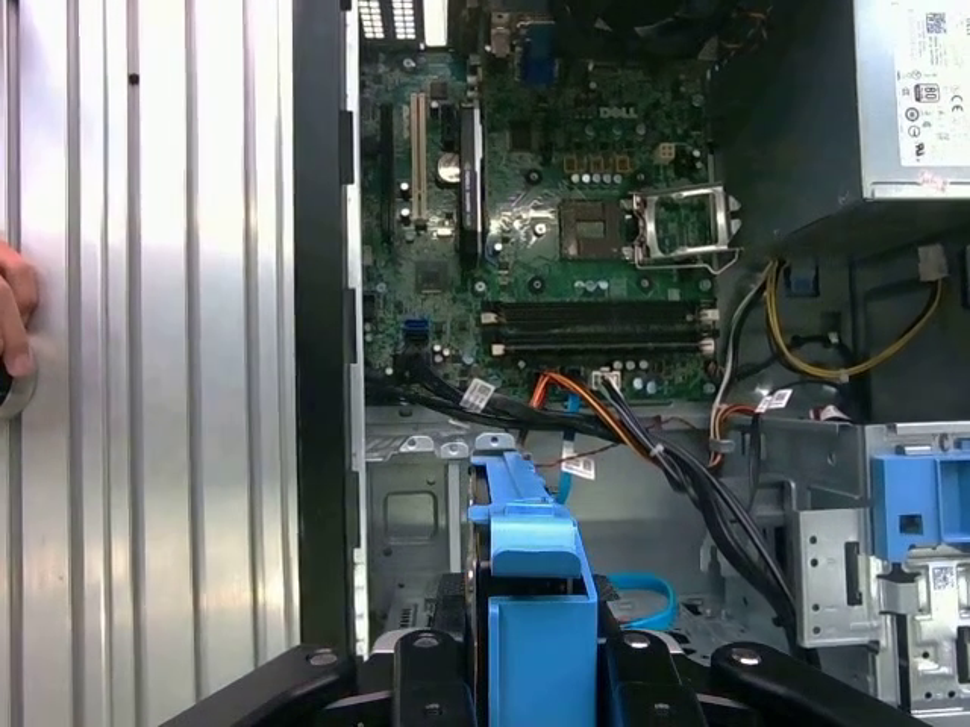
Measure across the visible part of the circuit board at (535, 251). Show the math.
Physical span ≈ 21.6 cm
Opposite edges: (529, 390), (543, 81)
Span in the image = √((543 − 529)² + (390 − 81)²) = 309 px
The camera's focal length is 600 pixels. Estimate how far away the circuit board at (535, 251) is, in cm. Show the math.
Depth = focal length × physical span ÷ span in the image = 600 × 21.6 ÷ 309 = 41.9 cm
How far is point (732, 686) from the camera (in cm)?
10.9
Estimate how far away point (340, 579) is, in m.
0.241
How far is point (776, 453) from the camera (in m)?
0.343
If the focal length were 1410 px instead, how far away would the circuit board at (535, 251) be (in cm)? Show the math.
Depth = focal length × physical span ÷ span in the image = 1410 × 21.6 ÷ 309 = 98.6 cm
